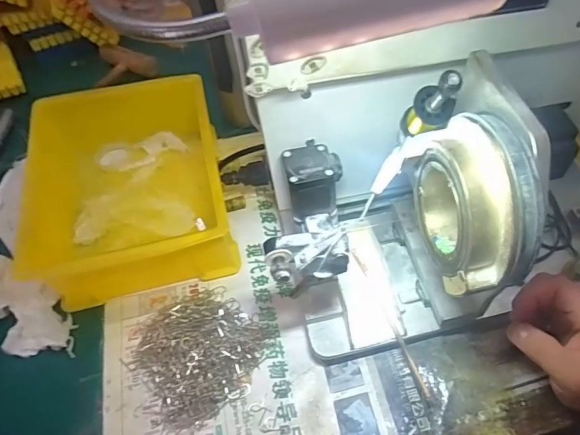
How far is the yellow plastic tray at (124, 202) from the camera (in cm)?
44.6
